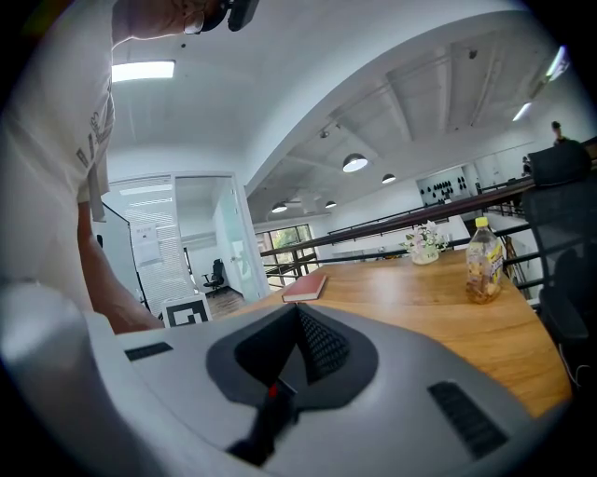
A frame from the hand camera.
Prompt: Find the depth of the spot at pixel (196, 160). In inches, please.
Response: 69.9

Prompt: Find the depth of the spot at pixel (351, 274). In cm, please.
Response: 74.8

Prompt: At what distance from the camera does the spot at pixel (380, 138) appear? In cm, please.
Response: 388.0

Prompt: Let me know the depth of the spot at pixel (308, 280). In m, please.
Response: 0.764

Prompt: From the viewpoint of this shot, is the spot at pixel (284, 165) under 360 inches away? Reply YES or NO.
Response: YES.

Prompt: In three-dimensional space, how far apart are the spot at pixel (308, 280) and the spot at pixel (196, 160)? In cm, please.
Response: 243.2

